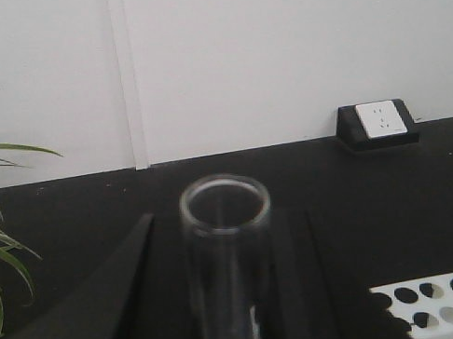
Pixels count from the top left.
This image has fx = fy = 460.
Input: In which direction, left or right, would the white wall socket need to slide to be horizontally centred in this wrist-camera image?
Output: left
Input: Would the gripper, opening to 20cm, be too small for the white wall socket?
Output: No.
